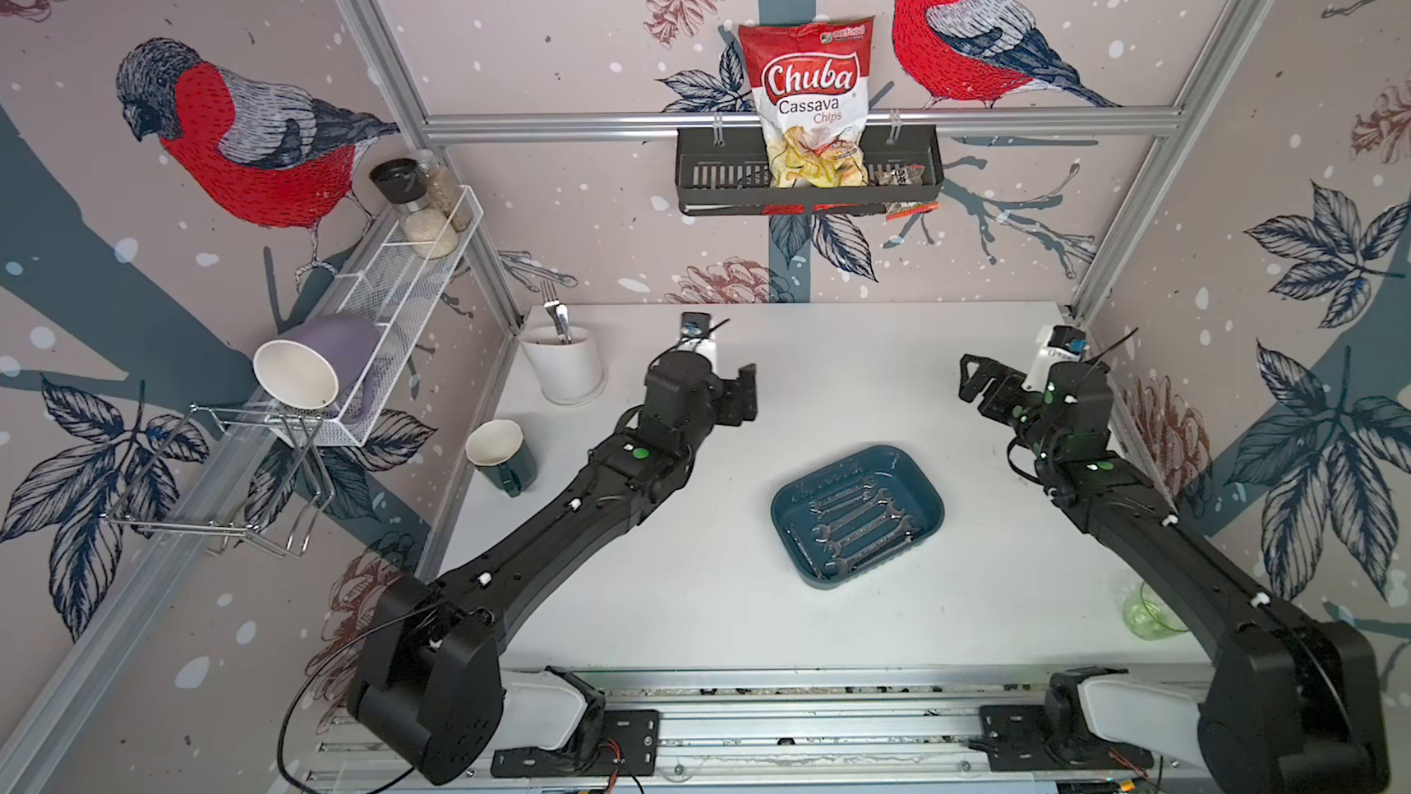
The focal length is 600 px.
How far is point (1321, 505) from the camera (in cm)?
74.5
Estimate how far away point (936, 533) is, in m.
0.871
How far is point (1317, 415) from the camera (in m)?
0.749
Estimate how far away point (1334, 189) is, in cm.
71.4
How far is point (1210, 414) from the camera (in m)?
0.940
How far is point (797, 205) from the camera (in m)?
0.892
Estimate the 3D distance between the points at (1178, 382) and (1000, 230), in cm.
40.9
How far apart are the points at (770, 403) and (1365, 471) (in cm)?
79.8
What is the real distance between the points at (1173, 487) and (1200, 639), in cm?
63.4
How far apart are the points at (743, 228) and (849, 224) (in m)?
0.204
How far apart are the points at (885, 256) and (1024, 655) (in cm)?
73.4
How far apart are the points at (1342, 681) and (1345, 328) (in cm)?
48.9
